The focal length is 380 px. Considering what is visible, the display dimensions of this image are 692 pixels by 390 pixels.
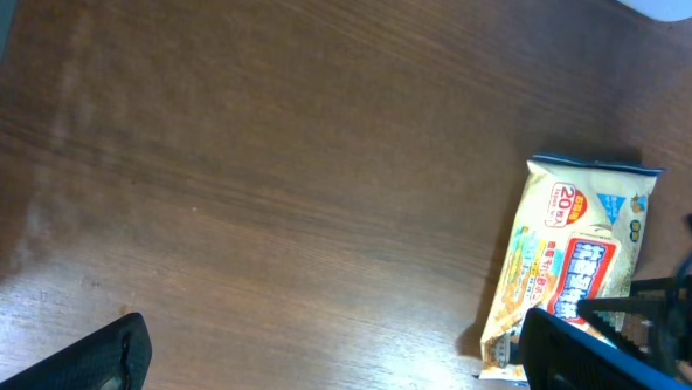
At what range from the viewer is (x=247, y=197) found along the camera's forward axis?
1.043ft

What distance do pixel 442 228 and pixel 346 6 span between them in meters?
0.208

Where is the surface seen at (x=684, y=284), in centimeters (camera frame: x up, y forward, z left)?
(-8.0, 34.4, -30.5)

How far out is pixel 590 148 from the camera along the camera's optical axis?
0.362m

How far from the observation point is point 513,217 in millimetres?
360

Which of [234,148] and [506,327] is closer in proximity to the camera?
[234,148]

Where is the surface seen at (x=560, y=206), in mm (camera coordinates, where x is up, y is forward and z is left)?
(-10, 331, -186)

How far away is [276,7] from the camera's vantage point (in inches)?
11.79

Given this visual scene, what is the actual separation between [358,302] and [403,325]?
5.1 centimetres

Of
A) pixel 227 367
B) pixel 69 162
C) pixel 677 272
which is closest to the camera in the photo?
pixel 69 162

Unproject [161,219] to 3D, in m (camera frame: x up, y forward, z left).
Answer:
(-0.020, 0.310, 0.153)

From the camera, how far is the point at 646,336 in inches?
12.07

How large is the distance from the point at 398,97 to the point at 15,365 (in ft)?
1.293

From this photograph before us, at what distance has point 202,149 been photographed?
307mm

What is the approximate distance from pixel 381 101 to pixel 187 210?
0.612 ft

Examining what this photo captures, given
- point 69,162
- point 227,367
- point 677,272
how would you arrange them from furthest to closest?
point 677,272, point 227,367, point 69,162

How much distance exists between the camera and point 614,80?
355 mm

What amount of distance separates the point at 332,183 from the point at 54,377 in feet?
0.882

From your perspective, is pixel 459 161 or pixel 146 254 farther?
pixel 459 161

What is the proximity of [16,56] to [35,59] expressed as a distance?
0.041ft

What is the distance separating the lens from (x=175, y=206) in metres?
0.310

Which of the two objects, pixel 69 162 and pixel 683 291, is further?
pixel 683 291

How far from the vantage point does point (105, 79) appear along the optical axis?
11.31 inches
